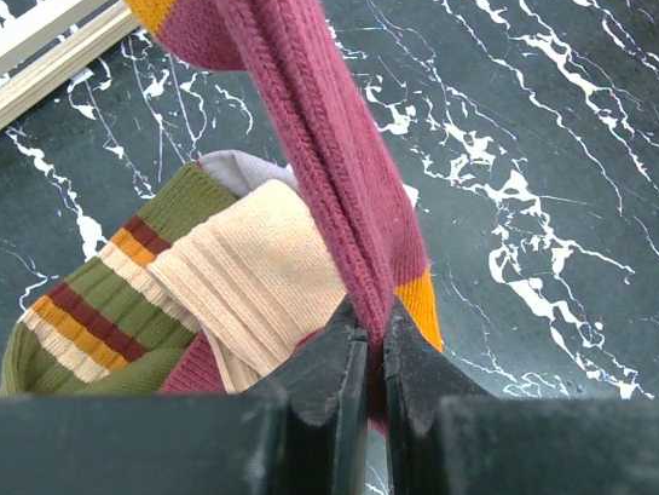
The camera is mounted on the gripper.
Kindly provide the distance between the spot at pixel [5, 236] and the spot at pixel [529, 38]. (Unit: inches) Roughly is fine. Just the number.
14

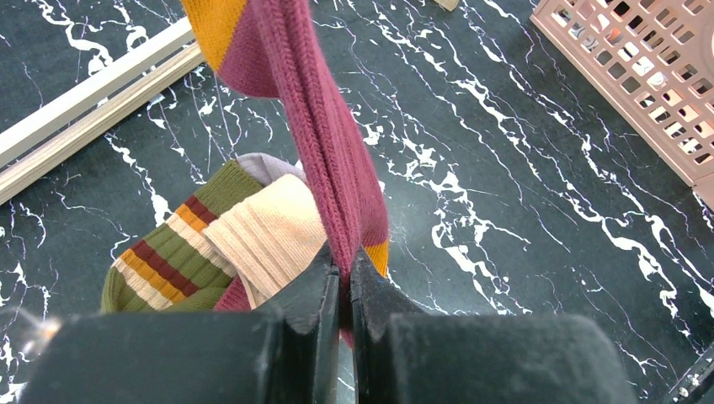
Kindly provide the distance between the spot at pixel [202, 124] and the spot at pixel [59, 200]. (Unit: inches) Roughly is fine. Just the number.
5

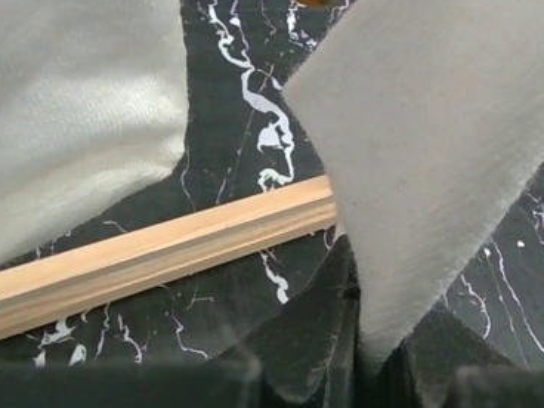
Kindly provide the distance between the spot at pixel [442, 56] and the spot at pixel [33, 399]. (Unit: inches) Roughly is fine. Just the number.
2

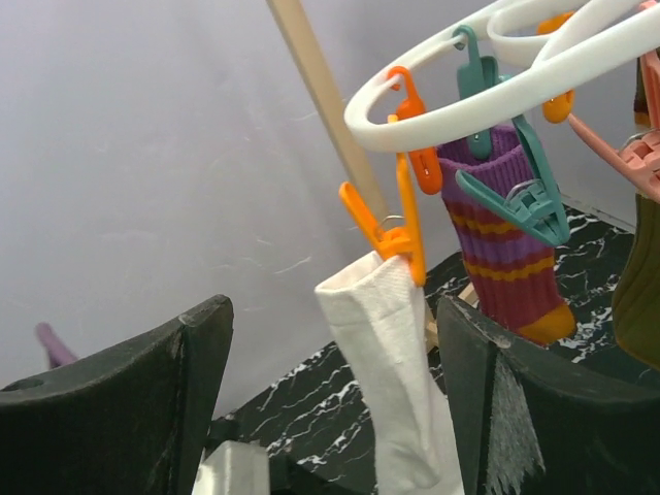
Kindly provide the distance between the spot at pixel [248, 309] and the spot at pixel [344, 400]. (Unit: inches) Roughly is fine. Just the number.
8

